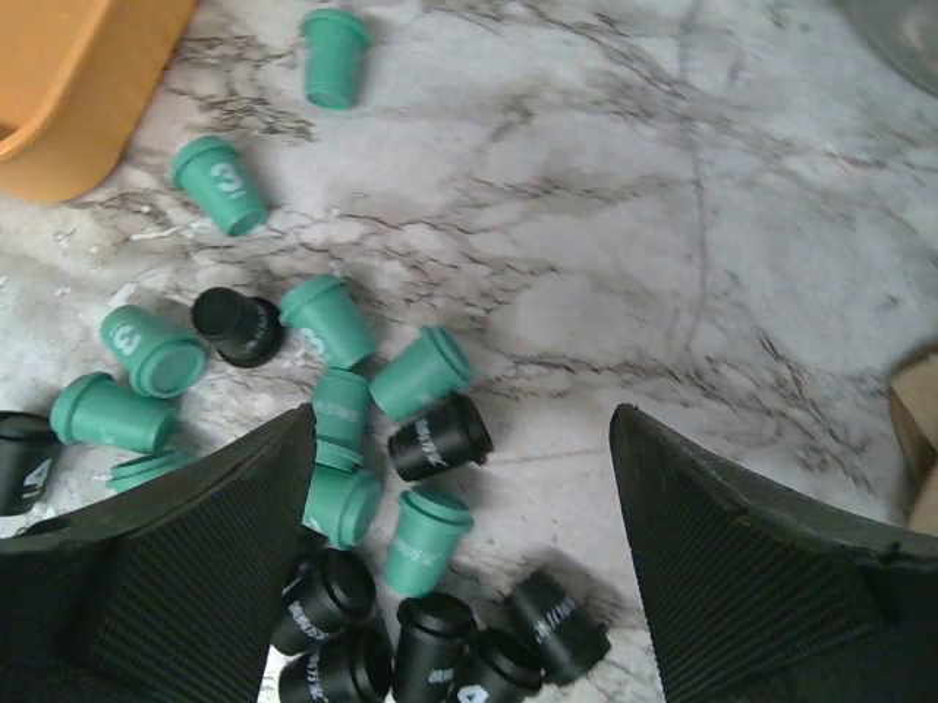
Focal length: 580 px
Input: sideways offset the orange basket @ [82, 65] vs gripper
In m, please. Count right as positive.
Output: -0.170
